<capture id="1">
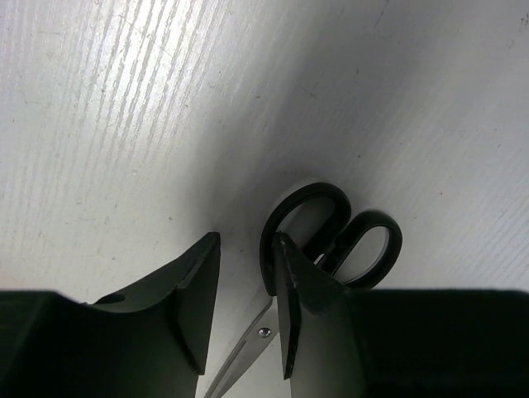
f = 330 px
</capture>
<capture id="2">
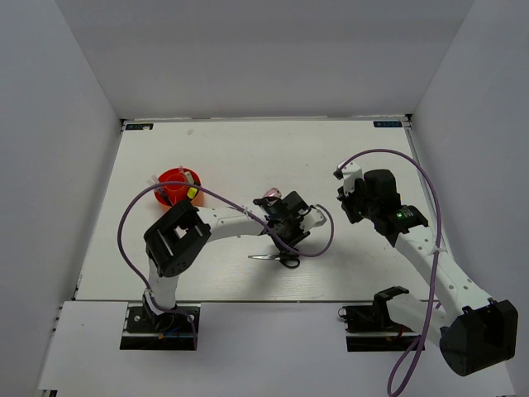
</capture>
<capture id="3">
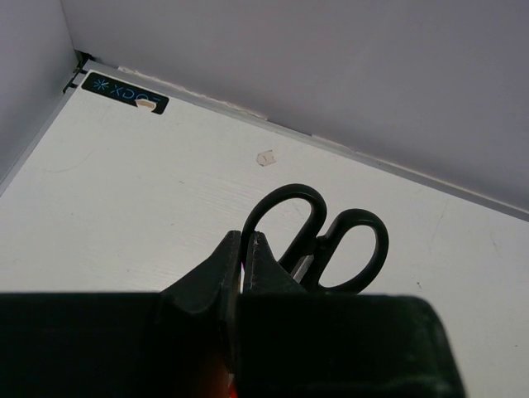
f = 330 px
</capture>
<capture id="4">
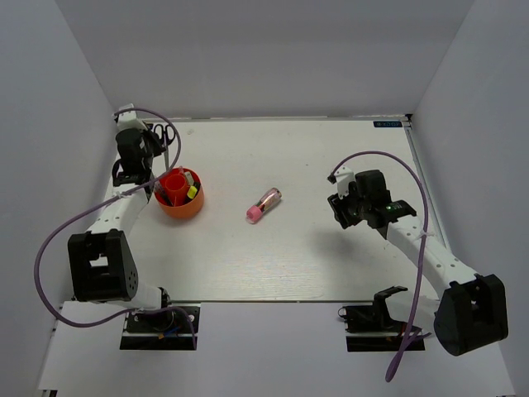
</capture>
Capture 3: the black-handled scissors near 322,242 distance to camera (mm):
144
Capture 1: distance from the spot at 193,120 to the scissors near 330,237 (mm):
79
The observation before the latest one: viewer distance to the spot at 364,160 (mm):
519
